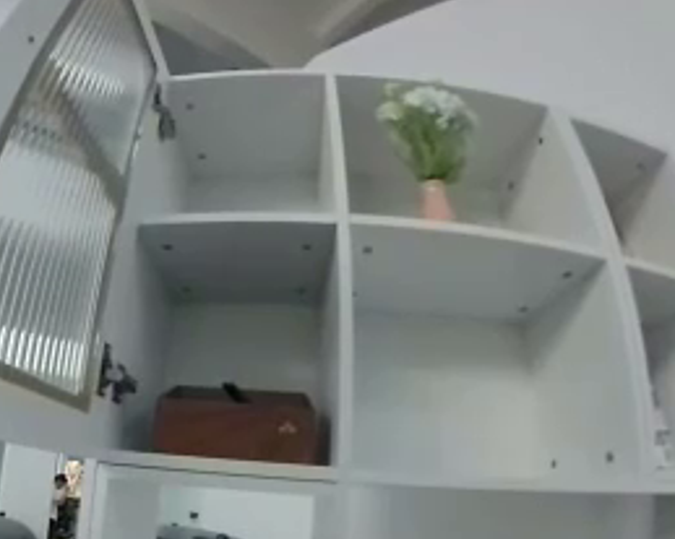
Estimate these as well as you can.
(1) What is the depth value of the spot at pixel (306,264)?
[A] 61.4 cm
[B] 110.0 cm
Solution: [A]
(2) which is deeper the spot at pixel (274,308) or the spot at pixel (134,368)
[A] the spot at pixel (274,308)
[B] the spot at pixel (134,368)
Solution: [A]
(3) What's the depth to the spot at pixel (355,326)?
[A] 37.6 cm
[B] 72.2 cm
Solution: [B]
(4) Estimate the true distance between the spot at pixel (134,368) and the spot at pixel (355,326).
[A] 21.4 cm
[B] 11.6 cm
[C] 39.7 cm
[D] 73.7 cm
Solution: [C]
(5) I need to know if the spot at pixel (243,123) is closer than 140 cm to the camera.
[A] No
[B] Yes
Solution: [B]
(6) Depth reading at the spot at pixel (32,483)?
[A] 70.7 cm
[B] 157.4 cm
[C] 105.5 cm
Solution: [C]
(7) Need depth of the spot at pixel (35,475) from the camera.
[A] 310.7 cm
[B] 107.8 cm
[C] 183.0 cm
[D] 527.4 cm
Solution: [B]
(8) How far are the spot at pixel (306,264) and the spot at pixel (274,308) from each other?
[A] 52.9 cm
[B] 26.6 cm
[C] 13.4 cm
[D] 6.7 cm
Solution: [C]
